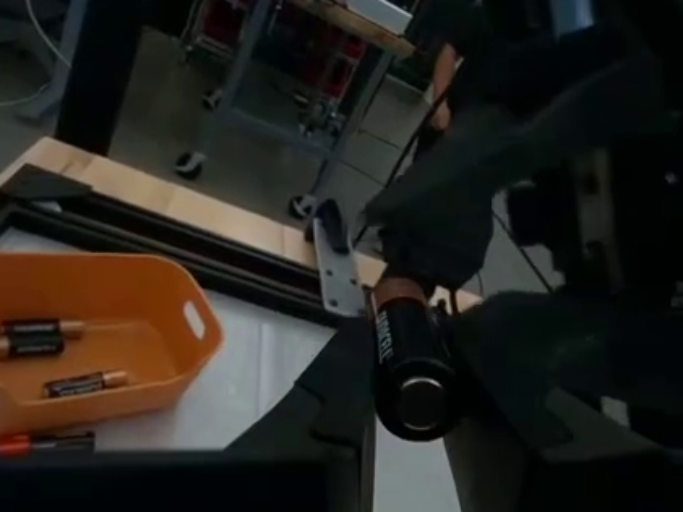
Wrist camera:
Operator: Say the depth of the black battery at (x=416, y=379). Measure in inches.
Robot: ~3.2 inches
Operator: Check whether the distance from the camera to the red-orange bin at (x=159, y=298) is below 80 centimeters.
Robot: Yes
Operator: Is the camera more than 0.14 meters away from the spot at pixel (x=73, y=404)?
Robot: Yes
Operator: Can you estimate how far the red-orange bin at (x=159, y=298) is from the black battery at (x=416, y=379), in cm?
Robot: ~34.5 centimeters
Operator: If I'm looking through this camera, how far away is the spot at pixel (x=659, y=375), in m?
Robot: ~0.148 meters
